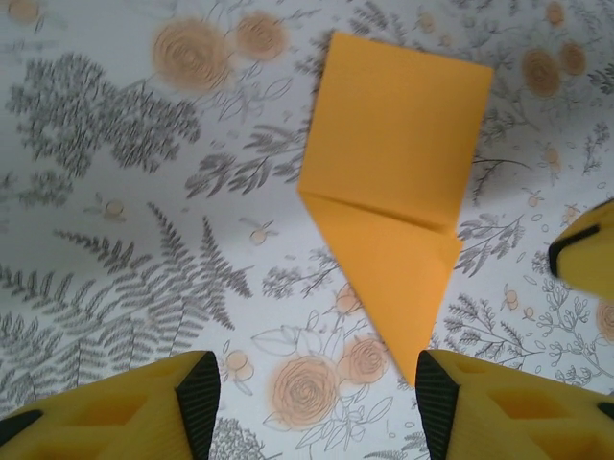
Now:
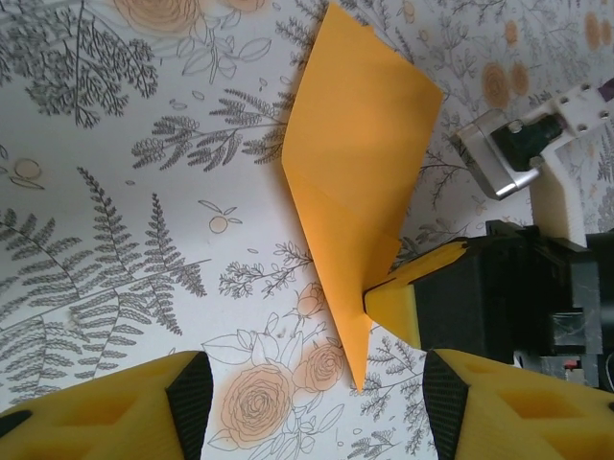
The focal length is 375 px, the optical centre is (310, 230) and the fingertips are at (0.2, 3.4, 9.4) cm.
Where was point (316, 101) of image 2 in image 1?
[337, 121]
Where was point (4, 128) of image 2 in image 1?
[98, 182]
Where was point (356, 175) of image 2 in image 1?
[384, 182]
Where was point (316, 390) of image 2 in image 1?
[361, 382]
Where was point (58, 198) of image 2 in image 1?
[135, 227]
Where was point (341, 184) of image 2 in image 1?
[369, 192]
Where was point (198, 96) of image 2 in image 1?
[233, 135]
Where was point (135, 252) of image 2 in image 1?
[193, 263]
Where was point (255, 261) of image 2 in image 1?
[293, 266]
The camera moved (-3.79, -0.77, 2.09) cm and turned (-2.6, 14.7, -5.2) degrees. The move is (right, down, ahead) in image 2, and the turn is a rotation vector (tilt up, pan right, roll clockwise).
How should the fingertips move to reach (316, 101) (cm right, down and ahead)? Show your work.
In image 1: (337, 121)
Lens distortion: small
With the camera's turn undone = (337, 121) rotated by (2.6, -14.7, 5.2) degrees = (251, 99)
Shift in x = 251 - 316 = -65 px
Pixels from centre = 251 - 310 = -59 px
Depth = (focal length * move right - pixels from centre * move ahead) / shift = (375 * (-3.79) - (-59) * 2.09) / (-65) = (-1421.25 - (-123.31)) / (-65) = -1297.94 / (-65) = 20.0 cm
Right of the camera = (x - centre x) * depth / focal length = (316 - 310) * 20.0 / 375 = 0.3 cm
Down from the camera = (y - centre y) * depth / focal length = (101 - 230) * 20.0 / 375 = -6.9 cm
Offset = (right, down, depth) - fingertips = (0.3, -6.9, 20.0) - (0.2, 3.4, 9.4) = (0.1, -10.3, 10.6) cm
Between the fingers? no
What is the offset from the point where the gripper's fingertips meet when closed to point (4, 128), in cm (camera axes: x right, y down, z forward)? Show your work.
In image 1: (98, 182)
Lens distortion: small
With the camera's turn undone = (98, 182) rotated by (2.6, -14.7, 5.2) degrees = (-49, 124)
Shift in x = -49 - 4 = -53 px
Pixels from centre = -49 - 310 = -359 px
Depth = (focal length * move right - pixels from centre * move ahead) / shift = (375 * (-3.79) - (-359) * 2.09) / (-53) = (-1421.25 - (-750.31)) / (-53) = -670.94 / (-53) = 12.7 cm
Right of the camera = (x - centre x) * depth / focal length = (4 - 310) * 12.7 / 375 = -10.4 cm
Down from the camera = (y - centre y) * depth / focal length = (128 - 230) * 12.7 / 375 = -3.5 cm
Offset = (right, down, depth) - fingertips = (-10.4, -3.5, 12.7) - (0.2, 3.4, 9.4) = (-10.6, -6.9, 3.3) cm
Between the fingers? no
